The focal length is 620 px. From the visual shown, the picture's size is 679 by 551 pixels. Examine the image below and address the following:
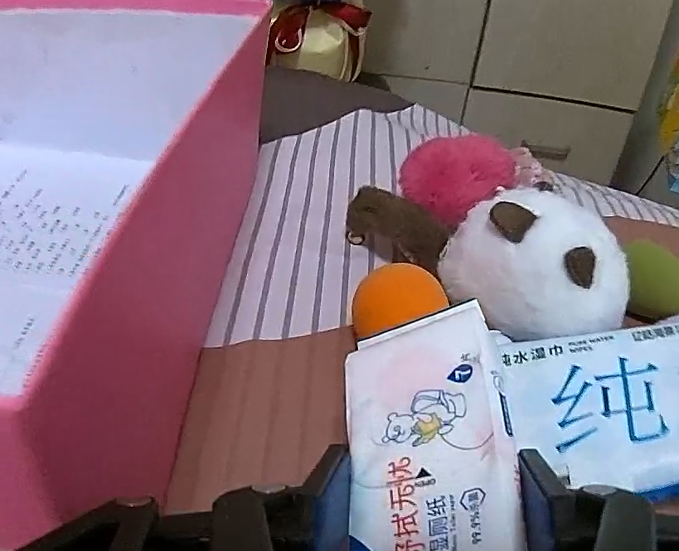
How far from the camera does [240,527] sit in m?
0.09

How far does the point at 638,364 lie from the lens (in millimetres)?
214

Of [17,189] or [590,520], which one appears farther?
[17,189]

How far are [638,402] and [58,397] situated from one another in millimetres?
189

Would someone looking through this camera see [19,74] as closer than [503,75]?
Yes

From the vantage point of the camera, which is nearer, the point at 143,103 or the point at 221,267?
the point at 221,267

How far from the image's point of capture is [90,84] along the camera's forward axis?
34.1cm

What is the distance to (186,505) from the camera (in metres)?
0.20

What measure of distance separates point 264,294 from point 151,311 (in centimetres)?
12.5

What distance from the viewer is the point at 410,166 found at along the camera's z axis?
31.0 centimetres

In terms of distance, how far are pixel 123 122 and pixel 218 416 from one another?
0.692 ft

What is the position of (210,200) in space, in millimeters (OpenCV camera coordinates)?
(-50, -29, 236)

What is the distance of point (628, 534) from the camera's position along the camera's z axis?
7.7 cm

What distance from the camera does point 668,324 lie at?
0.735ft

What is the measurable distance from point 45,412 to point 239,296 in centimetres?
19.0

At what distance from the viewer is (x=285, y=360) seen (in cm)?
25.7

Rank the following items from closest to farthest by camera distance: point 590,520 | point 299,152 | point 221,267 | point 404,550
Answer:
point 590,520
point 404,550
point 221,267
point 299,152

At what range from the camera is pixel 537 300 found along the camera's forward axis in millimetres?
241

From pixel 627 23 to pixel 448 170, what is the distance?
0.92m

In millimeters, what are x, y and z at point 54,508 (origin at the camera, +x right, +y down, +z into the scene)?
(-56, 43, 104)

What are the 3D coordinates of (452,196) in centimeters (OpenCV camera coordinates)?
(5.3, -3.8, 29.0)

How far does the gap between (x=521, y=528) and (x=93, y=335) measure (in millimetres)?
98

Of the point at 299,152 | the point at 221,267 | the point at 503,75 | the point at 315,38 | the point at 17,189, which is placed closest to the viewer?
the point at 221,267
